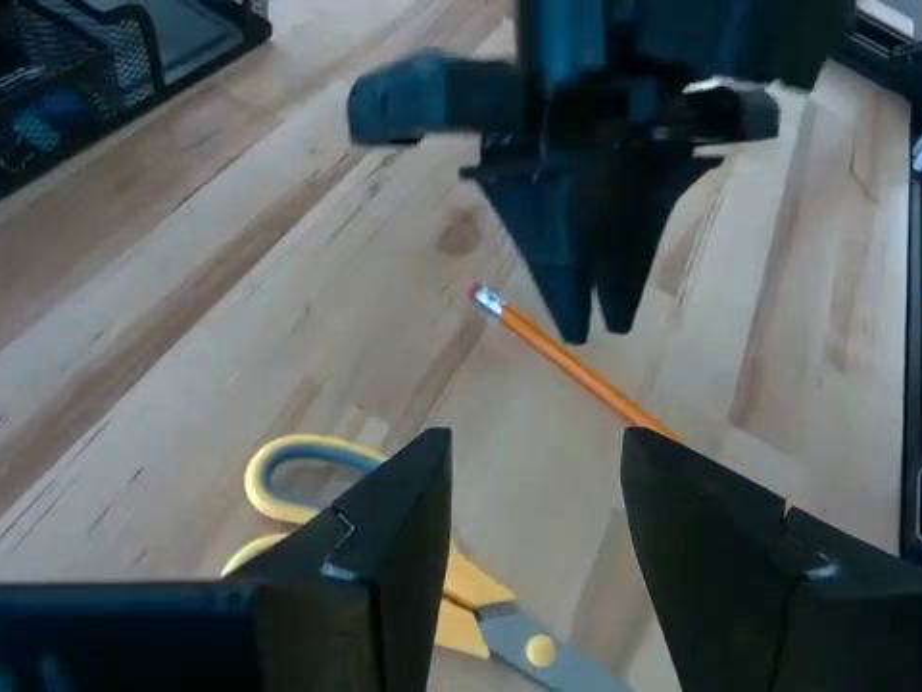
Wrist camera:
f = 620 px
Input: With columns numbered from the left edge, is the column shift that would bring the organizer @ (x=110, y=74) to the centre positive or negative?
Output: positive
Input: With x increasing rightward, is the step dx from the image centre to the organizer @ (x=110, y=74) positive?
Output: no
